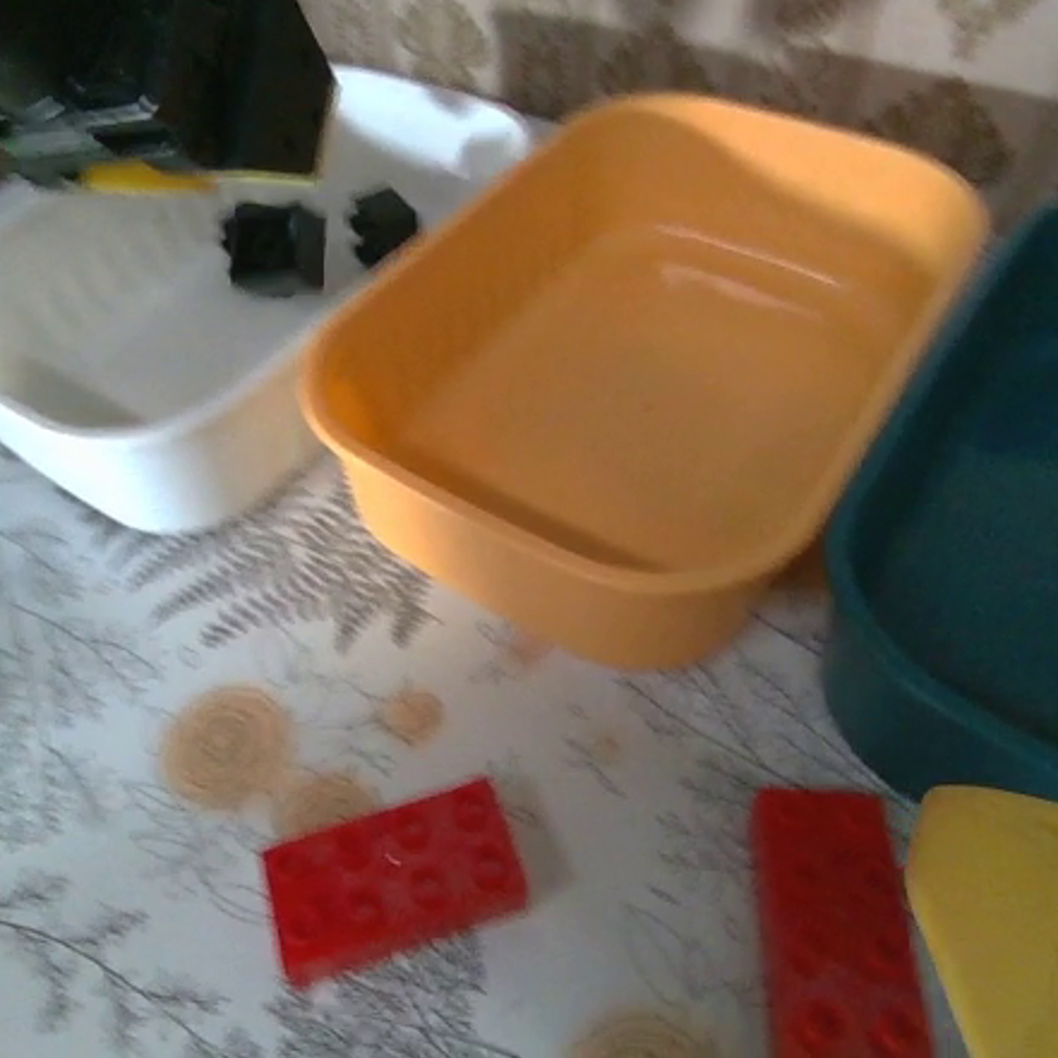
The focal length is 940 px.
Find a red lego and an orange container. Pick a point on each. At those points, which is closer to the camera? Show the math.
Red lego: at (394, 879), depth ≈ 23.4 cm
Orange container: at (646, 370), depth ≈ 37.4 cm
Compare the depths: 23.4 < 37.4
Answer: red lego
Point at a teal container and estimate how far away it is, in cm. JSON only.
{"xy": [1042, 514], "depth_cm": 31.3}
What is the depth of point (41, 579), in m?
0.333
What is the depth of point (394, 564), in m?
0.325
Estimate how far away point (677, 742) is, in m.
0.273
